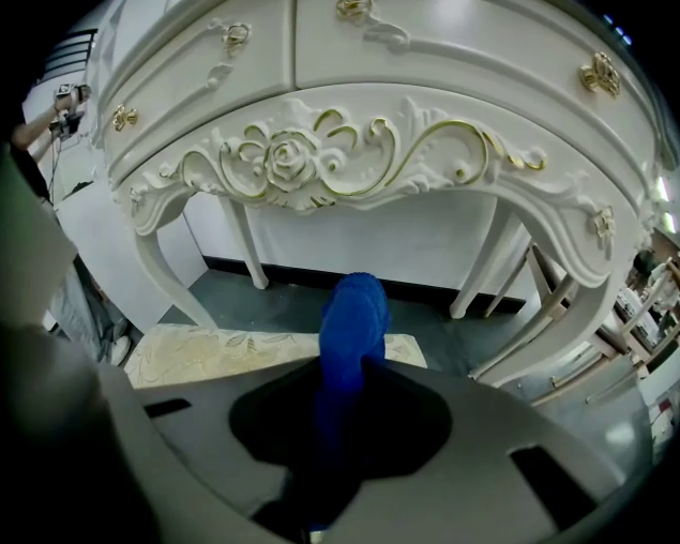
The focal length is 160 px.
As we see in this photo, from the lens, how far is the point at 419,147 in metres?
0.073

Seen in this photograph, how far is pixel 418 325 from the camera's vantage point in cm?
60.8

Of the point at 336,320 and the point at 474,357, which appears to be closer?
the point at 336,320

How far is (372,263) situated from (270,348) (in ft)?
1.854

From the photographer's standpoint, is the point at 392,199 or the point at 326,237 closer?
the point at 392,199

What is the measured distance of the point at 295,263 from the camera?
741 mm

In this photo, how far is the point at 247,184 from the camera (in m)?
0.111

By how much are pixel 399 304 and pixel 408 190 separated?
0.668 metres

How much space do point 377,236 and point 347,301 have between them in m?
0.509

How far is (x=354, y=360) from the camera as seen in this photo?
86 mm

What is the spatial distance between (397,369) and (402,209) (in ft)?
1.701

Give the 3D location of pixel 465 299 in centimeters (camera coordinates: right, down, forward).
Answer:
(47.5, 10.2, 51.6)

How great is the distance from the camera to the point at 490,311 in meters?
0.577

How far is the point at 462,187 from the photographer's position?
0.265 ft

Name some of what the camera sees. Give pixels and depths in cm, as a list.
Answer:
- bright blue cloth [349,318]: 9.5 cm

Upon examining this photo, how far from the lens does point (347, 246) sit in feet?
2.052

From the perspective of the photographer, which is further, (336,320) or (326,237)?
(326,237)

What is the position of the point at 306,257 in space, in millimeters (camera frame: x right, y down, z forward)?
(-146, -64, 701)
